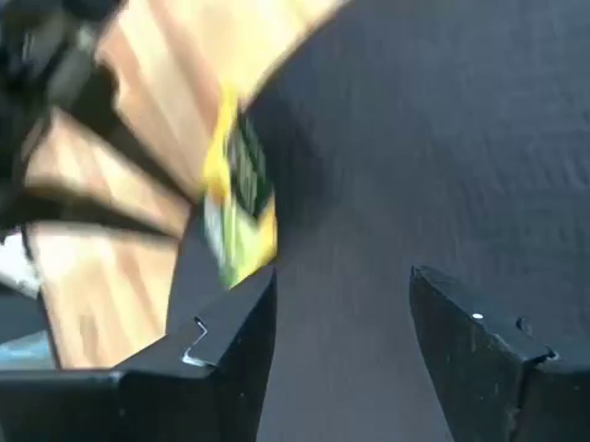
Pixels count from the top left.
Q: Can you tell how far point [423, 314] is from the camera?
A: It's 0.096 m away.
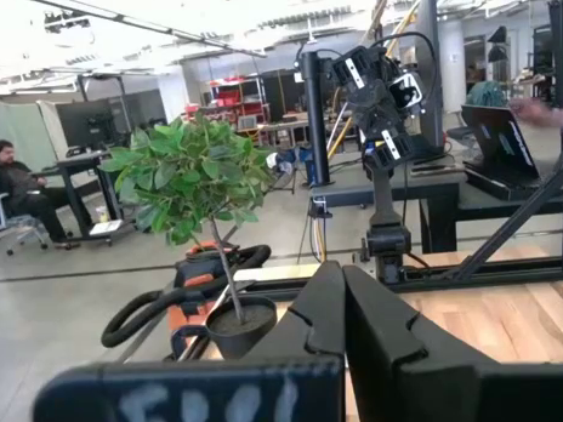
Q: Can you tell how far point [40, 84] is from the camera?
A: It's 4.118 m away.
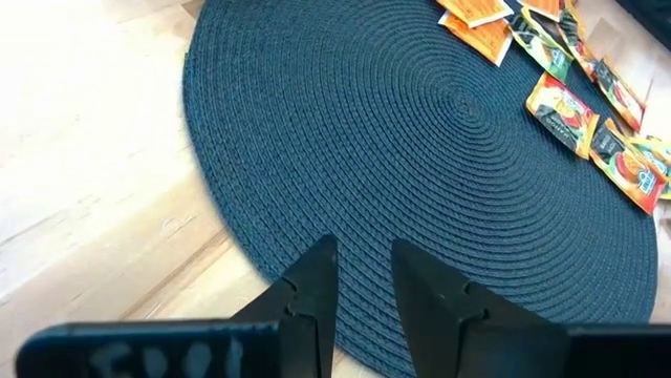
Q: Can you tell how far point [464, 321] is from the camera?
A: It's 0.060 m away.
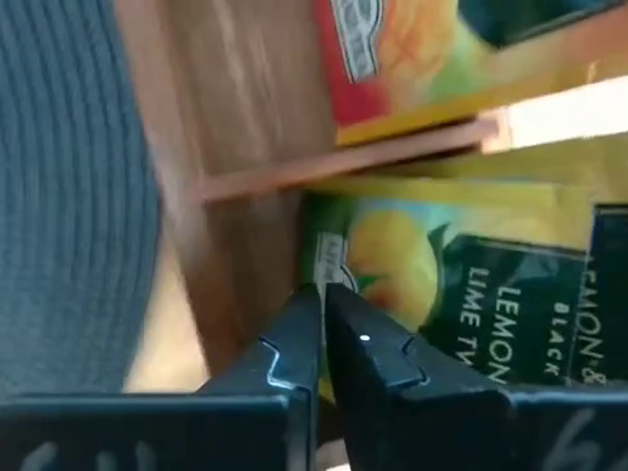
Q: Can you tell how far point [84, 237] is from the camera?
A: It's 0.127 m away.
